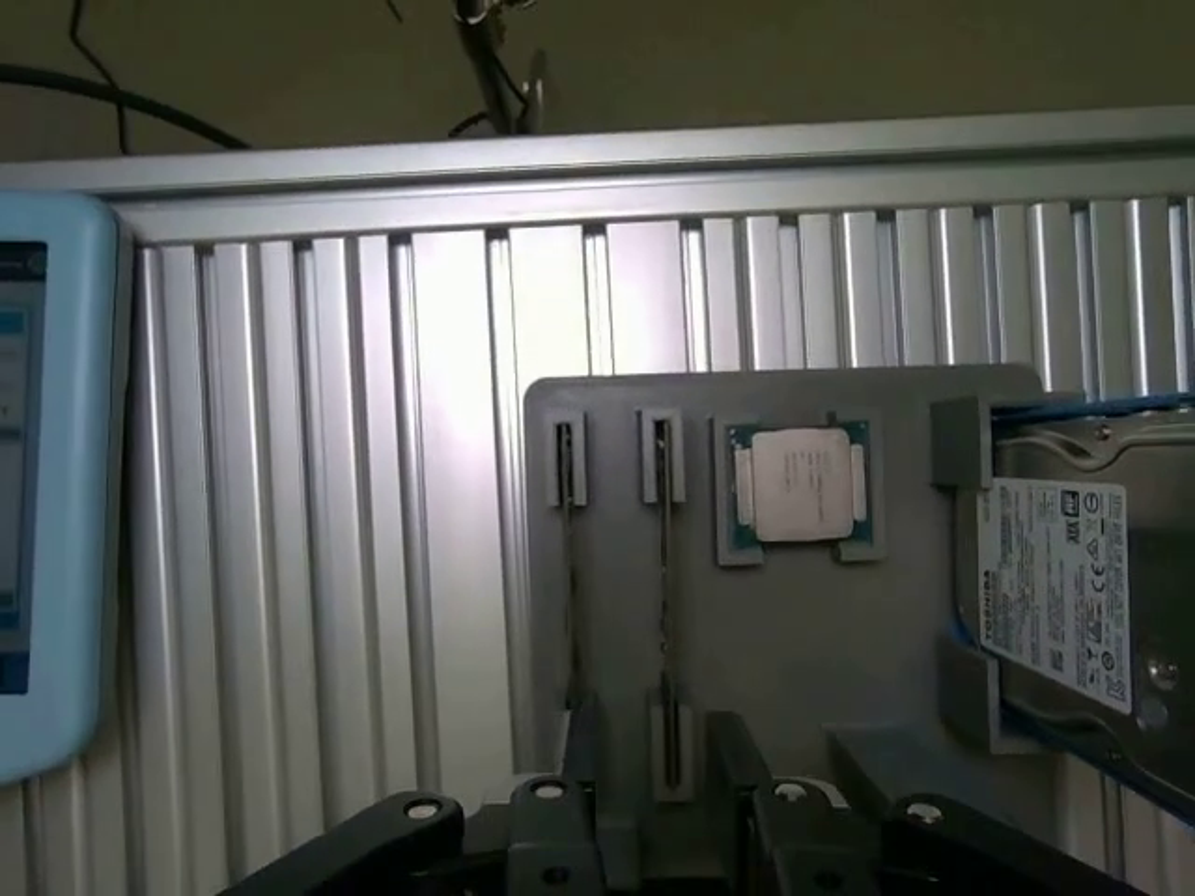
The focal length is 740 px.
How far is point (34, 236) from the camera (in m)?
0.265
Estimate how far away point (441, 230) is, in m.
0.303
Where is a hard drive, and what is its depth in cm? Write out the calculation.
Position in the image: (1085, 518)
Edge pixels: (1077, 405), (1077, 753)
Span in pixels = 753 - 405 = 348 px
Real span ≈ 10.5 cm
Depth = focal length * real span / span in pixels = 740 * 10.5 / 348 = 22.3 cm
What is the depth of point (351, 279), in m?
0.302
